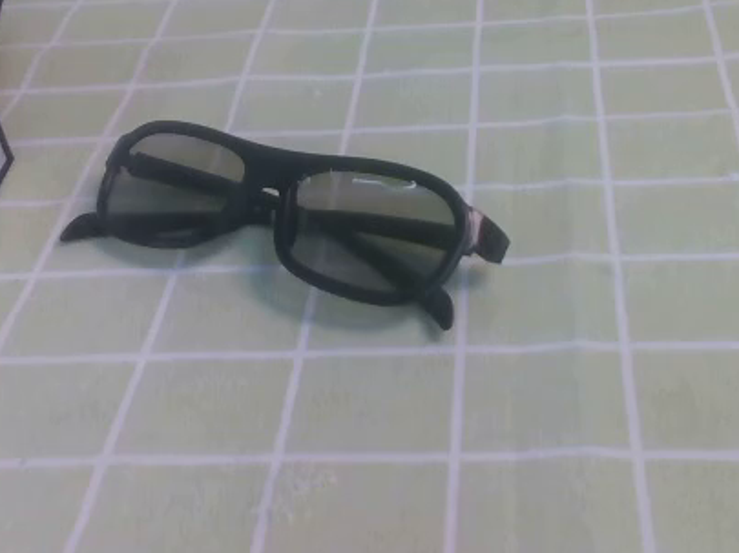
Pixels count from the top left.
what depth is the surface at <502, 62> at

46.5 cm

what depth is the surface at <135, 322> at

37.1 cm

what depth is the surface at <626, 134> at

41.5 cm

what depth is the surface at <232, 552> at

29.7 cm

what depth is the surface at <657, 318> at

34.0 cm

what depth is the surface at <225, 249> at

39.4 cm

